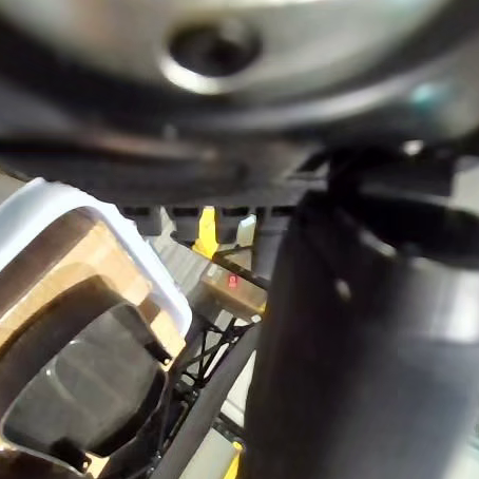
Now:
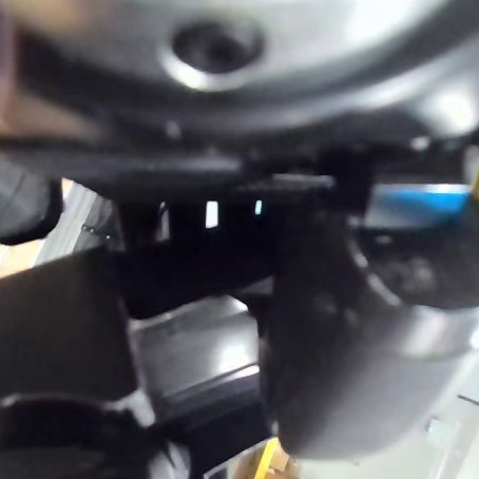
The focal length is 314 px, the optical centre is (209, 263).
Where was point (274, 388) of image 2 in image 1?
on the gripper
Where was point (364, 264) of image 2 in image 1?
moved
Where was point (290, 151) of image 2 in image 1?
on the gripper
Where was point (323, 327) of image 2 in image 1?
on the gripper
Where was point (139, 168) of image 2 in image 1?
on the gripper
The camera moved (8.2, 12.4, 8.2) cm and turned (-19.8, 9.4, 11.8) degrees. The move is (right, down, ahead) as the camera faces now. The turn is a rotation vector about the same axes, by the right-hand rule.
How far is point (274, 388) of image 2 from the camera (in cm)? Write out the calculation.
In image 1: it moves with the camera, so can't triangulate
Depth: about 7.1 cm
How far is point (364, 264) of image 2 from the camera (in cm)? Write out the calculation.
In image 1: it moved, so can't triangulate
Depth: about 4.5 cm
